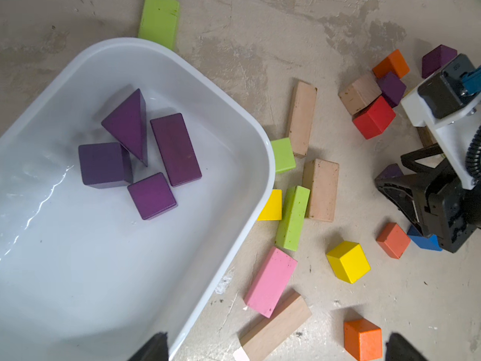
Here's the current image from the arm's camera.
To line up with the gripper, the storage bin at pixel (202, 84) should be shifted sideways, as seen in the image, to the right.
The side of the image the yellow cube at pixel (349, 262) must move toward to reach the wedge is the left.
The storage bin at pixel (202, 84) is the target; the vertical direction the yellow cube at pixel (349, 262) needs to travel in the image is up.
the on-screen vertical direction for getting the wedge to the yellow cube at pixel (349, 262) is down
